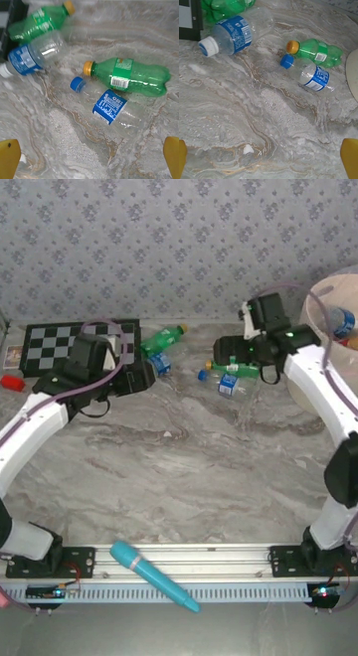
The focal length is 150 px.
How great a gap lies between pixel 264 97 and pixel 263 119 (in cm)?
4.8

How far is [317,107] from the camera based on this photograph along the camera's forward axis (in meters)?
0.411

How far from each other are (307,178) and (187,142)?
0.880 ft

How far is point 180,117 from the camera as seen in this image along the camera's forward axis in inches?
9.77

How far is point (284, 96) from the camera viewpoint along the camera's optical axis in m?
0.364

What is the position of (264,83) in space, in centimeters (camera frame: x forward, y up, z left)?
(34.5, 1.4, 1.0)

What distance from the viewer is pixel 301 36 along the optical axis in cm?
44.0

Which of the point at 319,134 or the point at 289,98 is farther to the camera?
the point at 319,134

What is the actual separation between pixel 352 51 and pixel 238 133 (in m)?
0.495

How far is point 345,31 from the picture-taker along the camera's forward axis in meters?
0.561

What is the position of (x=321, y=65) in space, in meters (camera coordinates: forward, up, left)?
(0.415, 0.064, -0.140)

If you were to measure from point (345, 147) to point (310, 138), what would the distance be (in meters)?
0.305

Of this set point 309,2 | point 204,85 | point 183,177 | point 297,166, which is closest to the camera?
point 183,177

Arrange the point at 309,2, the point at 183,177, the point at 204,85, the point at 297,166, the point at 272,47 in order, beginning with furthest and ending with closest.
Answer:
the point at 309,2 → the point at 272,47 → the point at 297,166 → the point at 204,85 → the point at 183,177

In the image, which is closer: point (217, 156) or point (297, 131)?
point (217, 156)

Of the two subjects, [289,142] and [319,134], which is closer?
[289,142]

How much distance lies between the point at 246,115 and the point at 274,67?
0.438 ft

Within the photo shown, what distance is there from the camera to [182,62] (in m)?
0.268

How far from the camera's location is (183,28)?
0.243 m

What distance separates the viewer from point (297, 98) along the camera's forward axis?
383 millimetres

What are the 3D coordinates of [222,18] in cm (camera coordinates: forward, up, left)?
(29.0, 13.5, 8.8)

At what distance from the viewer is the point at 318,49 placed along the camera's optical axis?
36.9cm

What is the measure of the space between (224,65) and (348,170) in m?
0.273
